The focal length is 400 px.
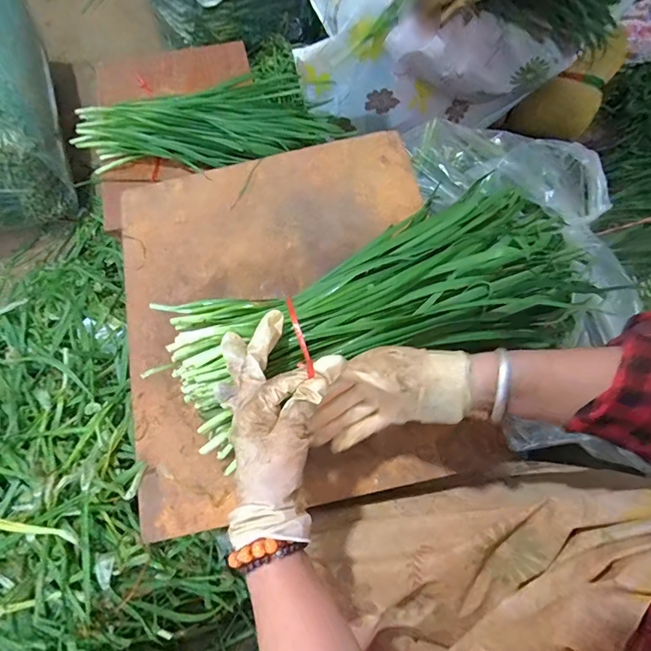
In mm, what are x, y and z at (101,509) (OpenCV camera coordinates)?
(-273, 225, 493)

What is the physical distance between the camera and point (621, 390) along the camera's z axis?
286 millimetres

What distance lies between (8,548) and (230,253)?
432mm

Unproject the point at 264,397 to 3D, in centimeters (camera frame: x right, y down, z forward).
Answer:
(-4.7, 5.6, 31.2)

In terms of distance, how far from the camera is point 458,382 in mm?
300

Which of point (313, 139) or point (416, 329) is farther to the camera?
point (313, 139)

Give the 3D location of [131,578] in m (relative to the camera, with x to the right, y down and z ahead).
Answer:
(-0.237, 0.308, 0.493)

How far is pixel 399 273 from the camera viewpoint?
15.91 inches

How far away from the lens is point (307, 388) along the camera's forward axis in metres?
0.318

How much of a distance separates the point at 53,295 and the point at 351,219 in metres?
0.550

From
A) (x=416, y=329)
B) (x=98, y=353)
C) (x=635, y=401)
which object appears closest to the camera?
(x=635, y=401)

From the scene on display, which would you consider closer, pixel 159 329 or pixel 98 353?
pixel 159 329

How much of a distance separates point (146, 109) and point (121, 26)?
4.013ft

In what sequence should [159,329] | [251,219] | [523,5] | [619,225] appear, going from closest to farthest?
[159,329] < [251,219] < [523,5] < [619,225]

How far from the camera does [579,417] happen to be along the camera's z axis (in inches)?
11.92

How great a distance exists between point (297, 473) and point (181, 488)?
0.192 m

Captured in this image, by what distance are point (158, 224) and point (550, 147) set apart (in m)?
0.588

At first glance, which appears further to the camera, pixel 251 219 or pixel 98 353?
pixel 98 353

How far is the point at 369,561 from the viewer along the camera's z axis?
37.6 centimetres

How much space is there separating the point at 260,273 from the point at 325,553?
1.024 feet

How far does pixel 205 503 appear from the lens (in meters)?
0.416

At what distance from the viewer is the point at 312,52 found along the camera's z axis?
772 millimetres

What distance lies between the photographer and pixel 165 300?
1.590 ft
